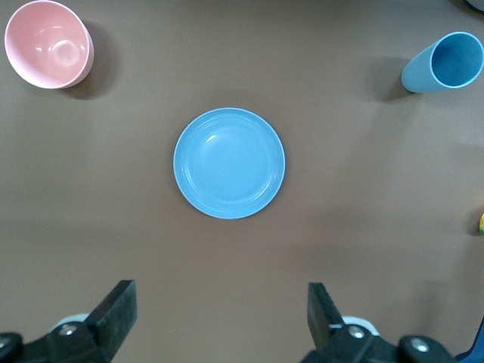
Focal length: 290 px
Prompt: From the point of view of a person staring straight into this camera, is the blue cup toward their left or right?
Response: left

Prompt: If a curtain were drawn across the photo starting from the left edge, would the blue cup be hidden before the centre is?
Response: no

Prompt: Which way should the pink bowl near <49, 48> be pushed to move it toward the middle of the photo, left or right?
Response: right

